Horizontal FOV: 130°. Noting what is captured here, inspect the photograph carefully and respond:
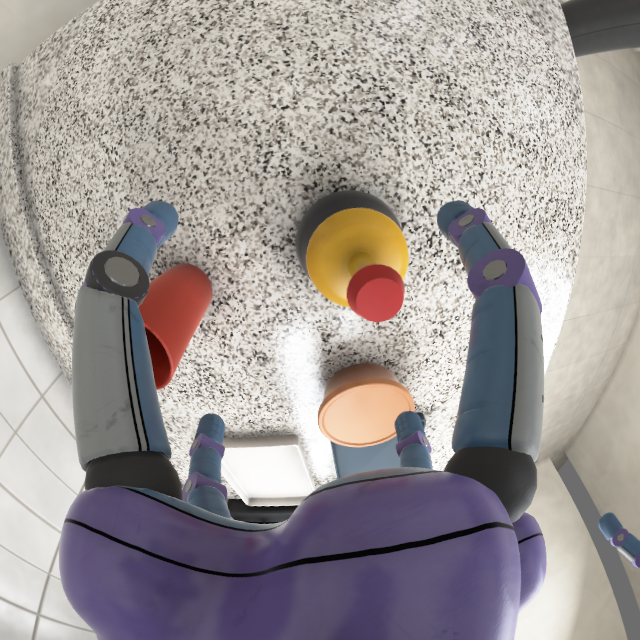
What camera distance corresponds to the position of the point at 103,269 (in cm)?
6.5

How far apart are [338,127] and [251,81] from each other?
0.089 meters

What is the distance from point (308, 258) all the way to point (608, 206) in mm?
2099

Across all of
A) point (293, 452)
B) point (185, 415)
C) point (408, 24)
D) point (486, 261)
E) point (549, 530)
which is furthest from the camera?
point (549, 530)

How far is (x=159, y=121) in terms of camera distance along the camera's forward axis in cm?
18.7

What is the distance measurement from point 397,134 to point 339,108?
56 millimetres

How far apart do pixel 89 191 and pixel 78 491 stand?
433 mm

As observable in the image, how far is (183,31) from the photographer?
0.462ft

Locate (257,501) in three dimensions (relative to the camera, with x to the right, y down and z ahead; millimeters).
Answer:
(-129, 373, 490)

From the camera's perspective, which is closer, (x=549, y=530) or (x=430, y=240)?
(x=430, y=240)

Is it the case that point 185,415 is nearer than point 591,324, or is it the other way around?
point 185,415

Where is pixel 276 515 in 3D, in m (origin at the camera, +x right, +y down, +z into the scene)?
(-0.089, 0.400, 0.479)

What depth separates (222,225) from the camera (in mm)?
244

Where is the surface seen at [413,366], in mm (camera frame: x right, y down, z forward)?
(116, 58, 335)

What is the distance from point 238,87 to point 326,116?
8.3 centimetres

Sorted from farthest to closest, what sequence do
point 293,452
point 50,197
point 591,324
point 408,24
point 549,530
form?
point 549,530
point 591,324
point 293,452
point 50,197
point 408,24

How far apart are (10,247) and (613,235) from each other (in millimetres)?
2584

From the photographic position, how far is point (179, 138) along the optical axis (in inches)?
7.82

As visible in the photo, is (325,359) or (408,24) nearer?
(408,24)

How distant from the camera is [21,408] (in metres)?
0.214

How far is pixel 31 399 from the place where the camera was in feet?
0.774

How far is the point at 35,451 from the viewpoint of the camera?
21.7cm

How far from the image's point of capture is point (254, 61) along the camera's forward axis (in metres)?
0.168
